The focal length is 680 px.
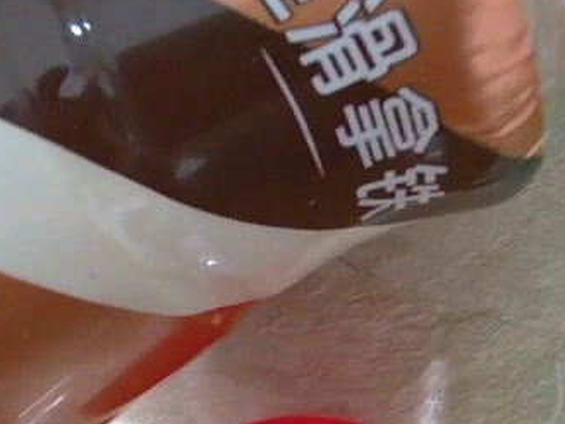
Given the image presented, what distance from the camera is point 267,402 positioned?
98mm

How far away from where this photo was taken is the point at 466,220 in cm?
8.2

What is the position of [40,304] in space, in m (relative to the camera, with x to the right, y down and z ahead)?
(-0.016, 0.006, 0.044)

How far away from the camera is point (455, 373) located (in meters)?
0.090

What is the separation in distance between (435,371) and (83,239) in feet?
0.202

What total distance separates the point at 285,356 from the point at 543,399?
0.118 feet

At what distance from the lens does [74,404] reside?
0.170 ft

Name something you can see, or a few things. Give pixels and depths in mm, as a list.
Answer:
- brown-labelled bottle [102, 177]: 42 mm

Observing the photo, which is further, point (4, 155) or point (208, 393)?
point (208, 393)

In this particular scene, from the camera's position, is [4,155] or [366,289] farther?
[366,289]

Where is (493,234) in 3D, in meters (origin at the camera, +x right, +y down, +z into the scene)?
(0.026, 0.003, 0.083)

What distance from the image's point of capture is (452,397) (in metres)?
0.092

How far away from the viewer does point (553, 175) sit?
0.079 m

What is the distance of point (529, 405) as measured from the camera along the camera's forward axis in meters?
0.090

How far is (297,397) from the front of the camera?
0.097 metres

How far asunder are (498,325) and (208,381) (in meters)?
0.042

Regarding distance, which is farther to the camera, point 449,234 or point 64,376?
point 449,234
